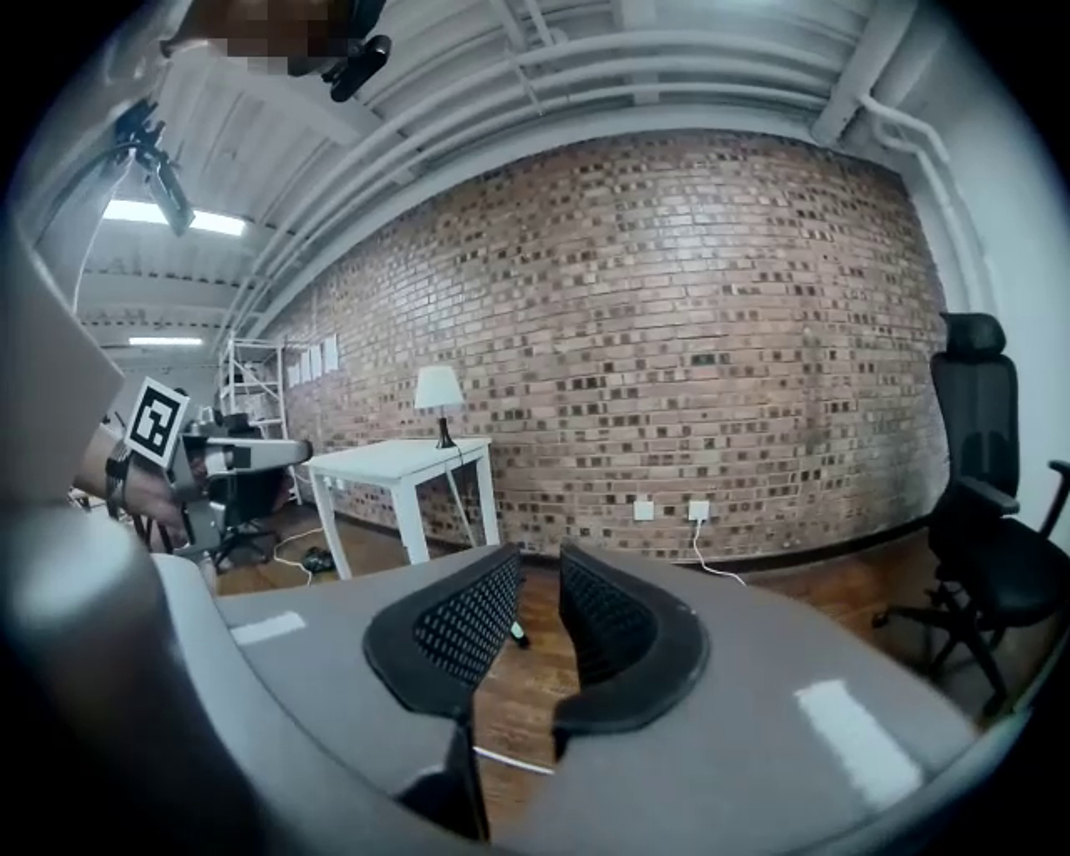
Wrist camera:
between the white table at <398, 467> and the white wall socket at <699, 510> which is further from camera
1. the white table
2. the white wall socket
2
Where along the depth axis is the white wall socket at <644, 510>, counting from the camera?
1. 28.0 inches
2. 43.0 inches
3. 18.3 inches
2
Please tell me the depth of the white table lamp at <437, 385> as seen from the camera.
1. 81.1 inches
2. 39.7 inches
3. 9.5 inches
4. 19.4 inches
2
